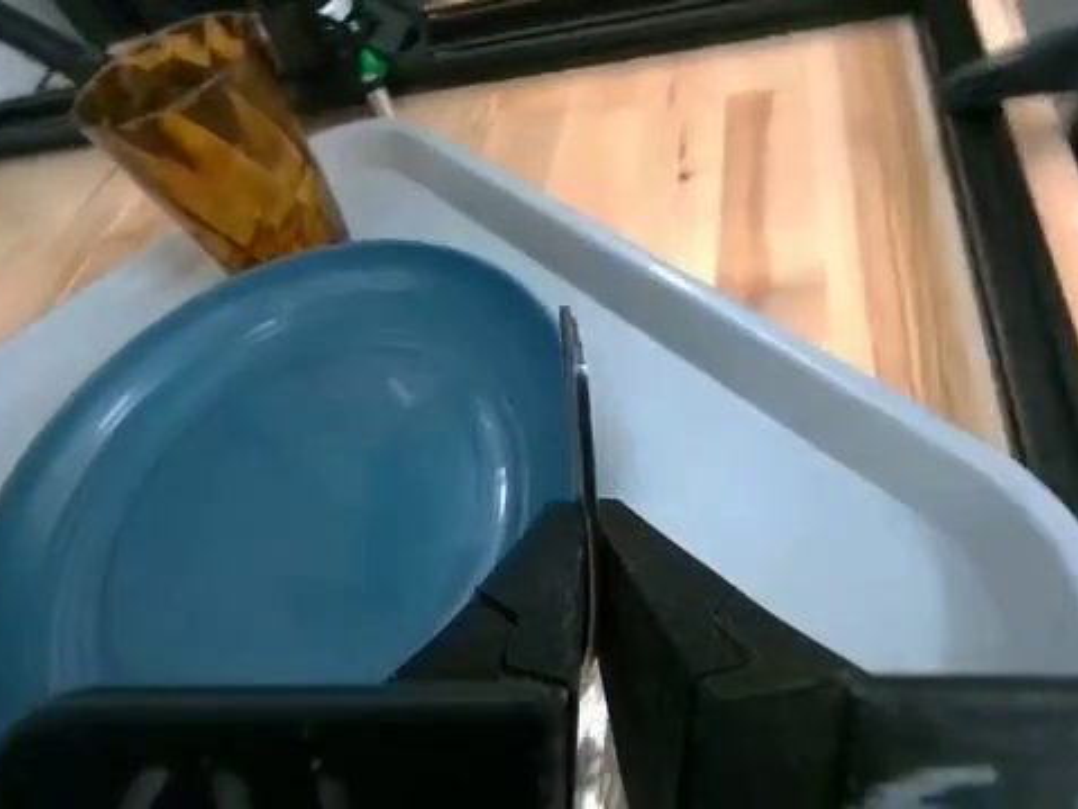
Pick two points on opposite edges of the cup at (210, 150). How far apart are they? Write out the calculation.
Actual size ≈ 7.6 cm
Endpoints: (138, 181), (295, 115)
Size in the image = √((295 - 138)² + (181 - 115)²) = 170 px
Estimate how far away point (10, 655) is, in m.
0.260
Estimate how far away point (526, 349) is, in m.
0.266
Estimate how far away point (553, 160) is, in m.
0.384
